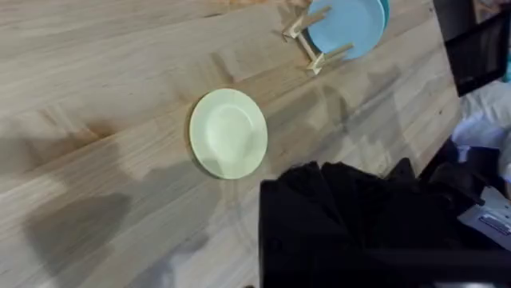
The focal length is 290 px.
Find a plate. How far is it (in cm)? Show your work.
Location: (227, 122)
Edge pixels: (228, 89), (228, 178)
Span in the image = 178 - 89 = 89 px
Physical span ~ 11.5 cm
Depth = focal length * physical span / span in the image = 290 * 11.5 / 89 = 37.5 cm
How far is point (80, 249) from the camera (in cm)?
26.7
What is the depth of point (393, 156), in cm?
61.6
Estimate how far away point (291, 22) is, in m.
0.466
